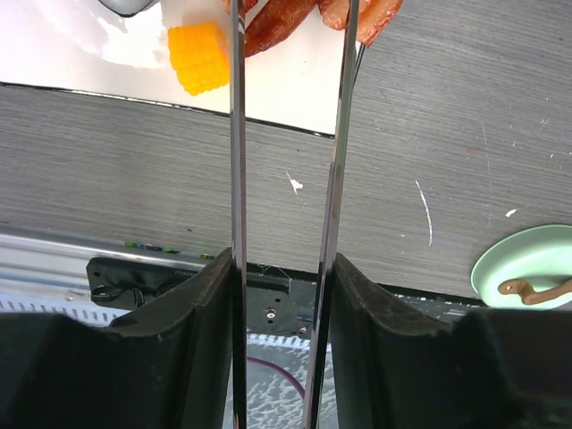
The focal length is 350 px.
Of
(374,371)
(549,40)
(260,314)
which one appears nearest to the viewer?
(374,371)

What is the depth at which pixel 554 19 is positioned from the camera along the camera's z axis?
20.6 centimetres

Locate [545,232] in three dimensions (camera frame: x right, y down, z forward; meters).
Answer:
(0.229, 0.015, 0.306)

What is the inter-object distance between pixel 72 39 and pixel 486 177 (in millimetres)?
301

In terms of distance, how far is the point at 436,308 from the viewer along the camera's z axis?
0.391 metres

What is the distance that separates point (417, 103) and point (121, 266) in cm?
29.8

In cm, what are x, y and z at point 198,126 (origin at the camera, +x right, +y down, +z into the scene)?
(-6.3, -6.4, 25.0)

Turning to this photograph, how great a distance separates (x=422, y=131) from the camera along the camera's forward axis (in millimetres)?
253

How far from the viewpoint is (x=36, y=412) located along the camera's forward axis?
3.2 centimetres

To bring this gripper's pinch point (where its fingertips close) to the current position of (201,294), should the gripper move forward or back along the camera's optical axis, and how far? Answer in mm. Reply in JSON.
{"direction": "back", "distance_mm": 57}

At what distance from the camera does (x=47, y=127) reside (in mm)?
250

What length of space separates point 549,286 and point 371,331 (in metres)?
0.342

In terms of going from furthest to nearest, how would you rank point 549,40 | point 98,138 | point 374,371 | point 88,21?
point 98,138, point 549,40, point 88,21, point 374,371

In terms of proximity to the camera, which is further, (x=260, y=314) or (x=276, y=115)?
(x=260, y=314)

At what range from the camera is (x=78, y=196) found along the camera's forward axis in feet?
0.951

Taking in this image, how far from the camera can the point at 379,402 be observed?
0.068 meters

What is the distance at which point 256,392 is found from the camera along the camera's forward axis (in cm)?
51.9

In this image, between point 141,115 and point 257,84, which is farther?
point 141,115

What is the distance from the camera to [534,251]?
303 mm

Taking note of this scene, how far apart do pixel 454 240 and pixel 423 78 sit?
0.163 meters

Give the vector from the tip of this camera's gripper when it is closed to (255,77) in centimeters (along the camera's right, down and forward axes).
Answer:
(-1.6, -10.0, 5.9)

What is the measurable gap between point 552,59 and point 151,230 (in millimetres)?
325

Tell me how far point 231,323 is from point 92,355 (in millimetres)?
83

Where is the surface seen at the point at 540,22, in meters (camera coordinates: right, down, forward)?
(0.151, -0.115, 0.207)

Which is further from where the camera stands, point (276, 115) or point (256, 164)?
point (256, 164)

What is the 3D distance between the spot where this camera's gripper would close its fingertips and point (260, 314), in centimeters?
25.5

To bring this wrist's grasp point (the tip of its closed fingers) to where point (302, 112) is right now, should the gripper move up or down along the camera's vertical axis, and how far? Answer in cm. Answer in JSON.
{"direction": "up", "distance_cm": 8.2}
